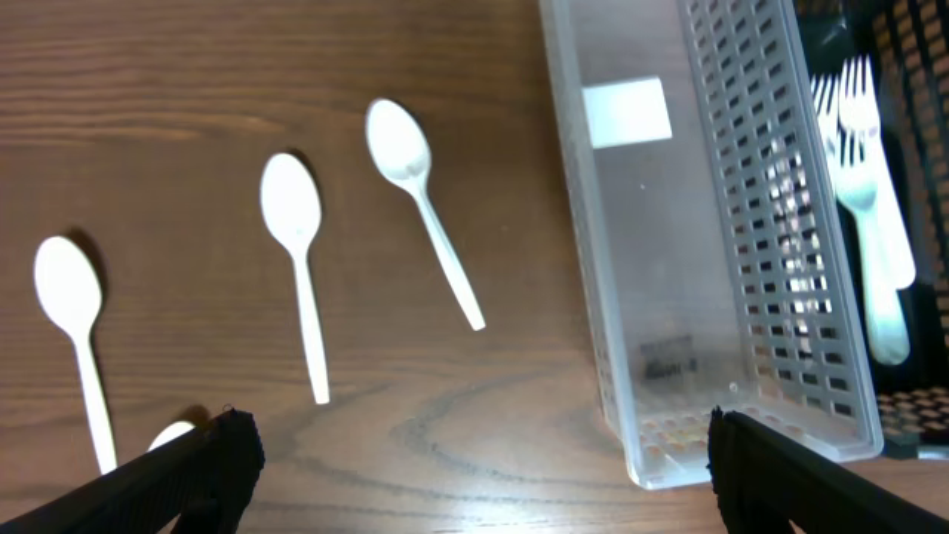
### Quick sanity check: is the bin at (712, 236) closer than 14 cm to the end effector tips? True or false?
False

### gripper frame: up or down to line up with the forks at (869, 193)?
Down

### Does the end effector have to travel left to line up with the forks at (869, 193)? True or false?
False

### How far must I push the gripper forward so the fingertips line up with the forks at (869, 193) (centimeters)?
24.5 cm

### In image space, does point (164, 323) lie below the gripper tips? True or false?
False

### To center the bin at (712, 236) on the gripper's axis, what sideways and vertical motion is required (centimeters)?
16.4 cm to the right, then 5.7 cm down

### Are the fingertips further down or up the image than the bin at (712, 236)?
Down

